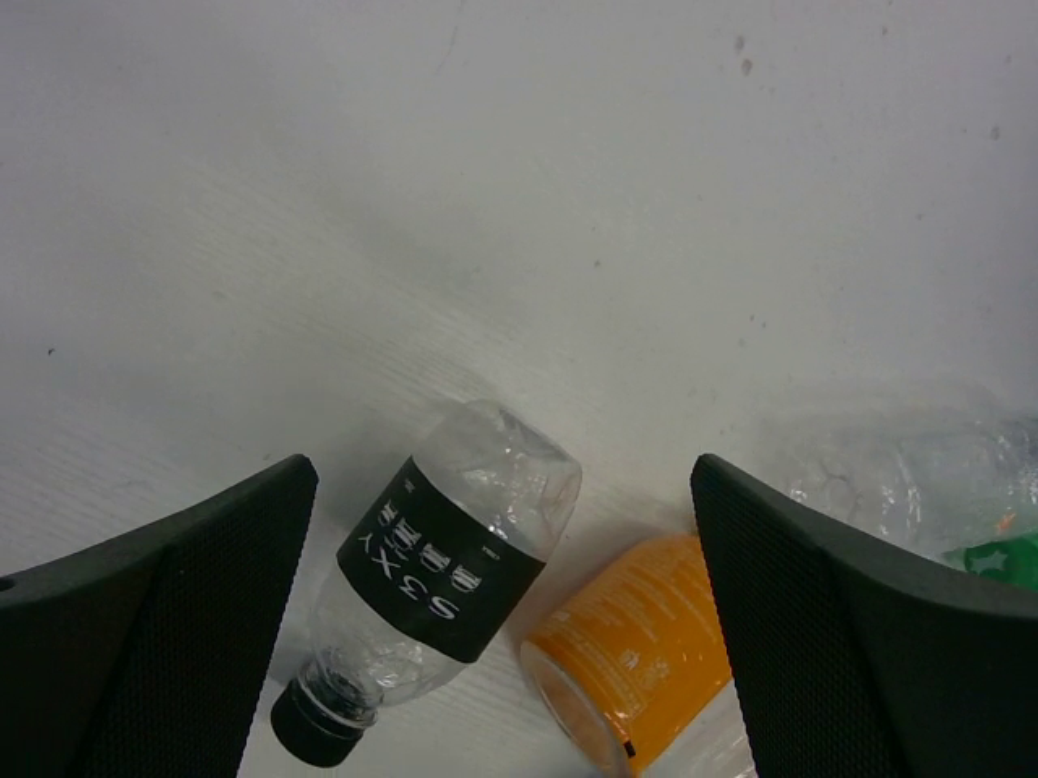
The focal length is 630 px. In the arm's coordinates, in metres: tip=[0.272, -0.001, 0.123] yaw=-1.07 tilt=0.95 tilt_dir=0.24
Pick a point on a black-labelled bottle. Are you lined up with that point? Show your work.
Black-labelled bottle: pixel (438, 563)
Spot straight below the gripper: (439, 481)
Gap right in the image ~ -0.001 m
Gap up in the image ~ -0.026 m
Image right, in the arm's axes = (cos(yaw), sin(yaw)) = (cos(-1.07), sin(-1.07)) = (0.480, -0.877)
Image up, in the arm's axes = (-sin(yaw), cos(yaw)) = (0.877, 0.480)
Move = gap right * image right + gap up * image up = -0.001 * (0.480, -0.877) + (-0.026) * (0.877, 0.480) = (-0.023, -0.012) m
Goal = tip + move = (0.272, -0.001) + (-0.023, -0.012) = (0.249, -0.013) m
Distance to move = sqrt((-0.023)**2 + (-0.012)**2) = 0.026 m
Lined up (within 0.02 m)? 0.026 >= 0.02, so no
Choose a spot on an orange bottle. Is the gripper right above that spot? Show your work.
Orange bottle: pixel (625, 663)
Spot straight below the gripper: (439, 481)
Gap right in the image ~ 0.066 m
Gap up in the image ~ -0.066 m
Image right, in the arm's axes = (cos(yaw), sin(yaw)) = (cos(-1.07), sin(-1.07)) = (0.480, -0.877)
Image up, in the arm's axes = (-sin(yaw), cos(yaw)) = (0.877, 0.480)
Move = gap right * image right + gap up * image up = 0.066 * (0.480, -0.877) + (-0.066) * (0.877, 0.480) = (-0.026, -0.090) m
Goal = tip + move = (0.272, -0.001) + (-0.026, -0.090) = (0.246, -0.091) m
Distance to move = sqrt((-0.026)**2 + (-0.090)**2) = 0.094 m
Lined up (within 0.02 m)? 0.094 >= 0.02, so no
